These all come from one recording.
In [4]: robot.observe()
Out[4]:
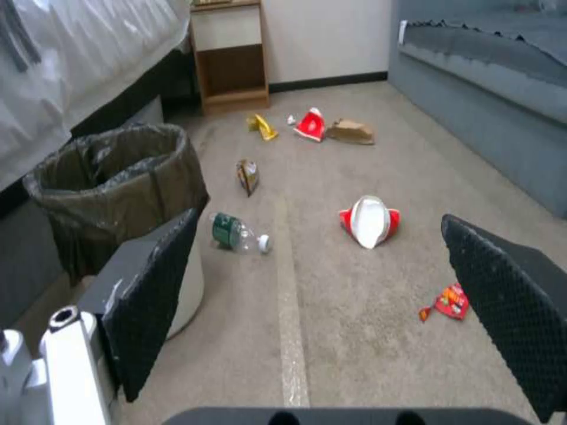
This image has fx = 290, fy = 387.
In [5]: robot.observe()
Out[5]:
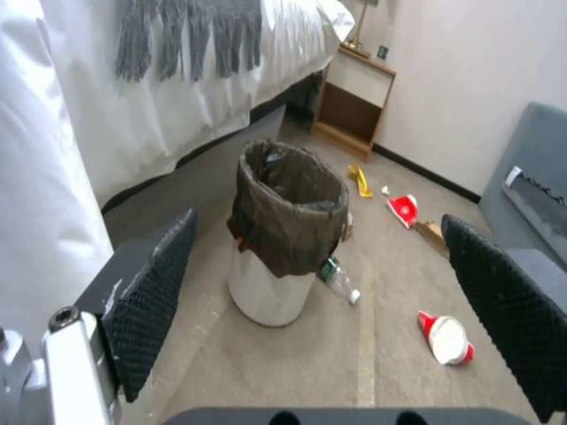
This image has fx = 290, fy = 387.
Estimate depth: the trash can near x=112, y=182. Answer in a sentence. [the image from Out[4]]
Seen from the camera, the trash can near x=112, y=182 lies at a depth of 0.397 metres.

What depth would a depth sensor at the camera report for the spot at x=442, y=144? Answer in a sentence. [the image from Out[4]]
The photo places the spot at x=442, y=144 at a depth of 1.122 metres.

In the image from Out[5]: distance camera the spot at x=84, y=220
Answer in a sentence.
Measured from the camera, the spot at x=84, y=220 is 0.259 metres away.

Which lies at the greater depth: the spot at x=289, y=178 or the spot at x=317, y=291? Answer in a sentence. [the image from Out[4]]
Of the spot at x=289, y=178 and the spot at x=317, y=291, the one with the larger depth is the spot at x=289, y=178.

